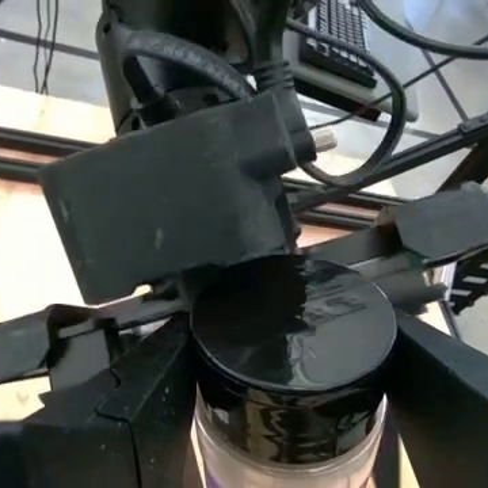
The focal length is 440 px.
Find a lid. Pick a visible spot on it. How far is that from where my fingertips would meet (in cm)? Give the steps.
Where the fingertips would meet: at (284, 325), depth ≈ 11.0 cm
Lid: at (292, 317), depth ≈ 9.2 cm
Forward = object depth − fingertip depth = 9.2 − 11.0 = -1.8 cm
Right of the fingertips ≈ 0.0 cm
Down from the fingertips ≈ -0.5 cm
Straight-line distance = √(forward² + right² + down²) = √((-1.8)² + 0.0² + (-0.5)²) = 1.9 cm
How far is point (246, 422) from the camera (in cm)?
8.5
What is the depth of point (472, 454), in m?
0.07
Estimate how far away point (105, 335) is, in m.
0.14
